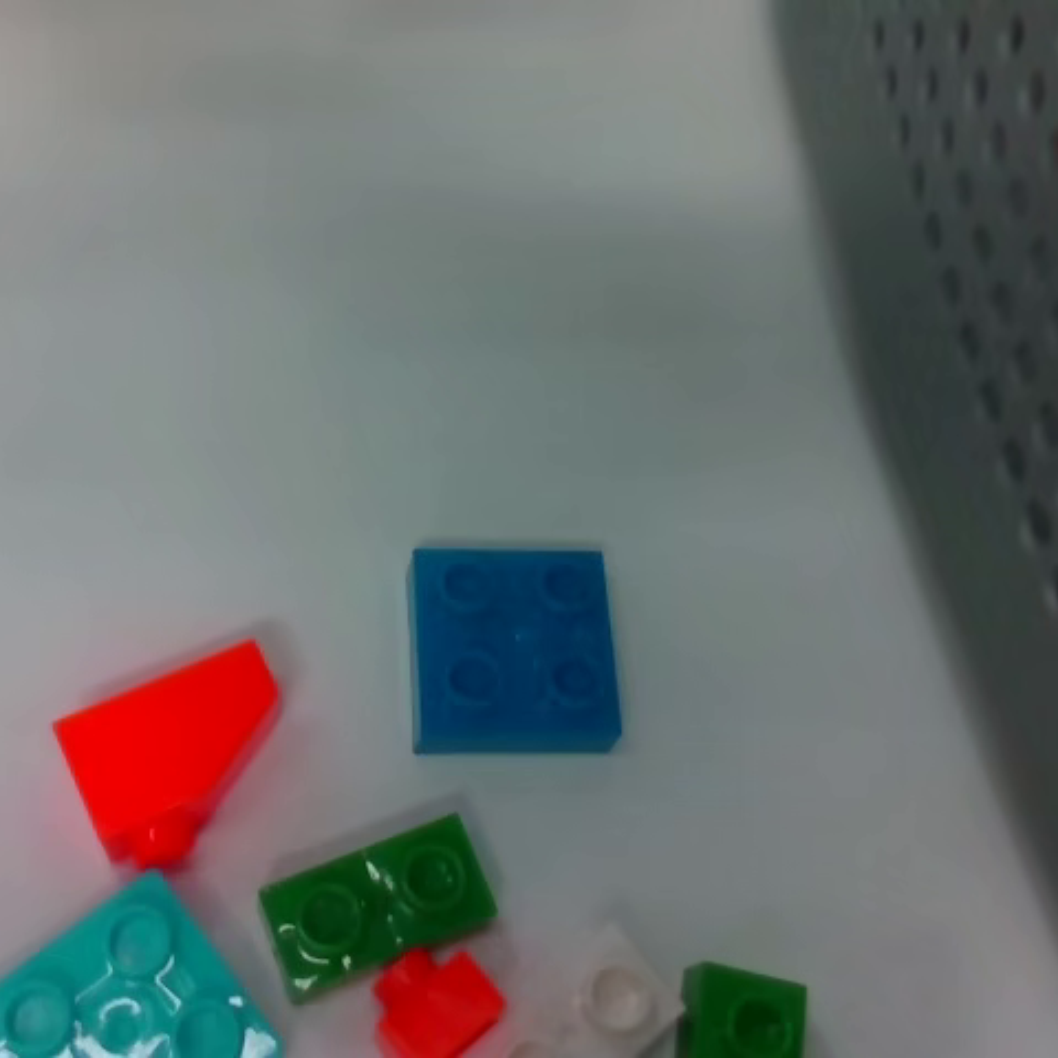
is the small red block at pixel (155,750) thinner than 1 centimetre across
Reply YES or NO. NO
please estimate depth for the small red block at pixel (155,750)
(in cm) 18.6 centimetres
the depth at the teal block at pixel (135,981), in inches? 7.0 inches
